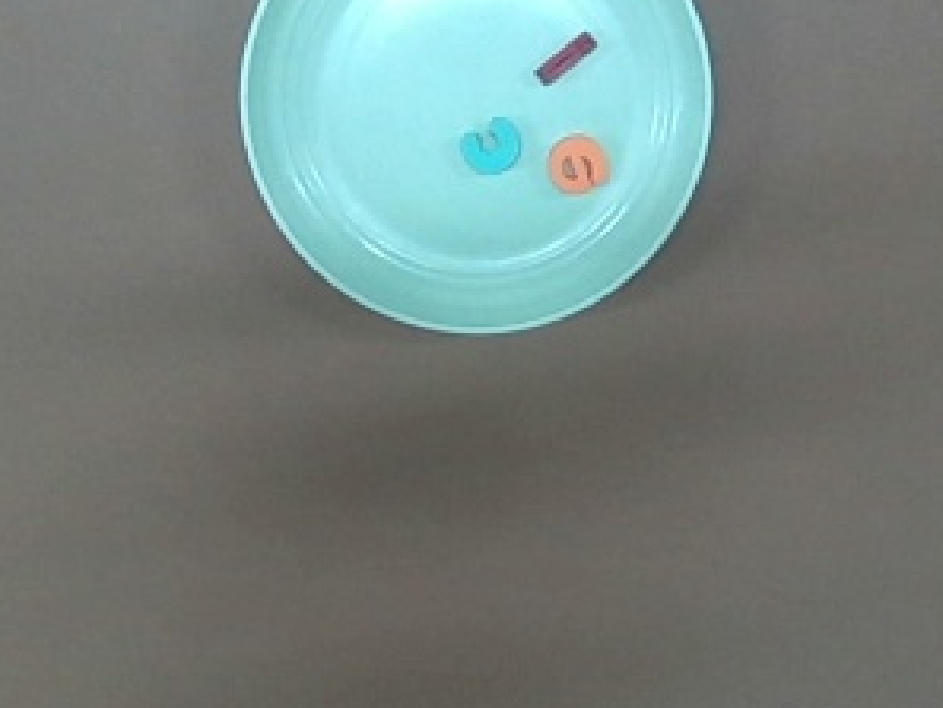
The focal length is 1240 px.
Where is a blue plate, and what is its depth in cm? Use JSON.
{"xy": [417, 14], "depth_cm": 52.7}
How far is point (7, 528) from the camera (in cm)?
58.4
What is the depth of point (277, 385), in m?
0.570
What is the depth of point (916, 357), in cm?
57.0
